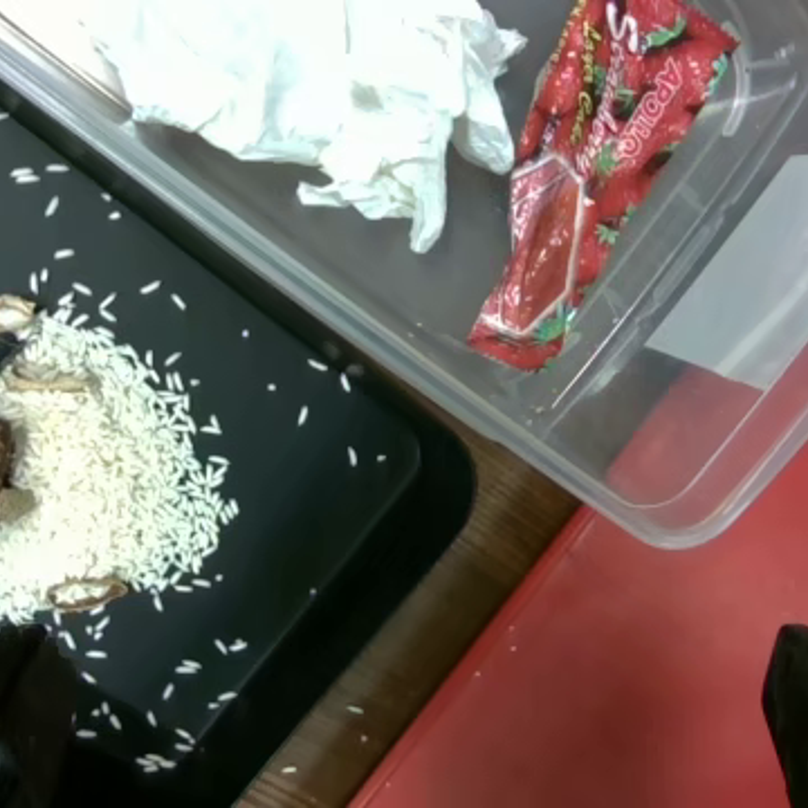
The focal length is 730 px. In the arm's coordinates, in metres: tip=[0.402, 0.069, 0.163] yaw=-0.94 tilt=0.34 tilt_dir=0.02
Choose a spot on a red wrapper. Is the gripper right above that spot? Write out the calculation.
Red wrapper: pixel (634, 70)
Spot straight below the gripper: (314, 411)
Offset right in the picture ≈ 0.102 m
Offset up in the picture ≈ 0.115 m
Picture right, in the arm's axes = (cos(yaw), sin(yaw)) = (cos(-0.94), sin(-0.94)) = (0.590, -0.808)
Picture up, in the arm's axes = (-sin(yaw), cos(yaw)) = (0.808, 0.590)
Move = offset right × picture right + offset up × picture up = 0.102 × (0.590, -0.808) + 0.115 × (0.808, 0.590) = (0.153, -0.015) m
New position = tip + move = (0.402, 0.069) + (0.153, -0.015) = (0.555, 0.054) m
Length of the move = √(0.153² + (-0.015)²) = 0.154 m
Lined up (within 0.02 m)? 0.154 ≥ 0.02, so no
